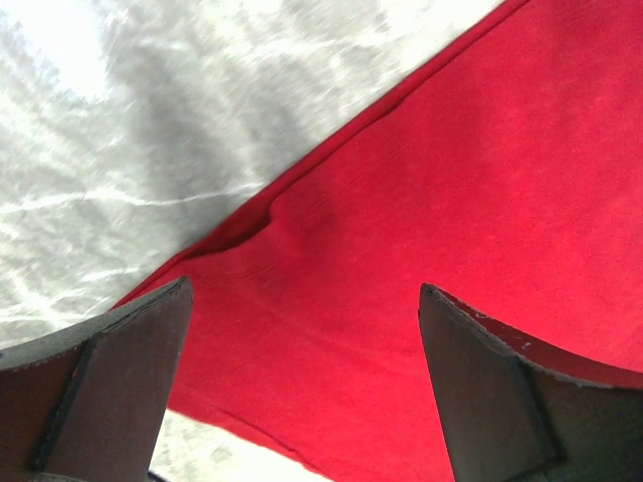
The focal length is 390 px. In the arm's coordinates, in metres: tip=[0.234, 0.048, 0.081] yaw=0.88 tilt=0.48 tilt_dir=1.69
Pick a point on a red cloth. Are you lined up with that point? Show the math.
Red cloth: pixel (487, 183)
Where the gripper would land: (264, 209)
Error right in the picture ≈ 0.139 m
Error up in the picture ≈ -0.002 m
Picture right, in the arm's axes = (cos(yaw), sin(yaw)) = (cos(0.88), sin(0.88)) = (0.637, 0.771)
Picture up, in the arm's axes = (-sin(yaw), cos(yaw)) = (-0.771, 0.637)
Move = error right · picture right + error up · picture up = 0.139 · (0.637, 0.771) + (-0.002) · (-0.771, 0.637) = (0.090, 0.106) m
Target = tip + move = (0.234, 0.048) + (0.090, 0.106) = (0.324, 0.154) m
Distance to move = √(0.090² + 0.106²) = 0.139 m
Lined up (within 0.02 m)? 0.139 ≥ 0.02, so no
